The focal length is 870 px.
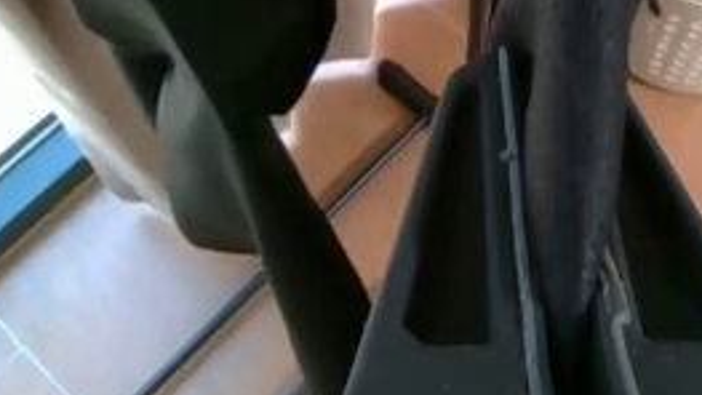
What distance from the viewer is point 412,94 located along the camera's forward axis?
1470mm

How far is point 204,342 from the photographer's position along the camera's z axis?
1368 millimetres

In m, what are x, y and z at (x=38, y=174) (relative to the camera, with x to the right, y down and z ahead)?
(-0.493, -0.040, 1.455)

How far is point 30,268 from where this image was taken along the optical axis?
1459 millimetres

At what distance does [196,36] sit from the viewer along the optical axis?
1.133ft

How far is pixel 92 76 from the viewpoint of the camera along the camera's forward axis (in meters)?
0.97

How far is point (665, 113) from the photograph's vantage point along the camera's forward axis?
4.663 ft

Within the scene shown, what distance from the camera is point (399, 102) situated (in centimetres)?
148.6

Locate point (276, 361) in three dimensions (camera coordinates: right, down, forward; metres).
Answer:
(-0.106, 0.243, 1.341)

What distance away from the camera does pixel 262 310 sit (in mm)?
1371

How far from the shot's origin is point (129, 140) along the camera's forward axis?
1.08 m

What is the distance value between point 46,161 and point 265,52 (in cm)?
117.0

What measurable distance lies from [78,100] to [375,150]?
1.897 feet

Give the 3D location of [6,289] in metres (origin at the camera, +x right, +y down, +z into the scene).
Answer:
(-0.534, 0.141, 1.452)

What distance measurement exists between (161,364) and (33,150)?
0.41 meters

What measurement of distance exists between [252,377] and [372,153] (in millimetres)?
401
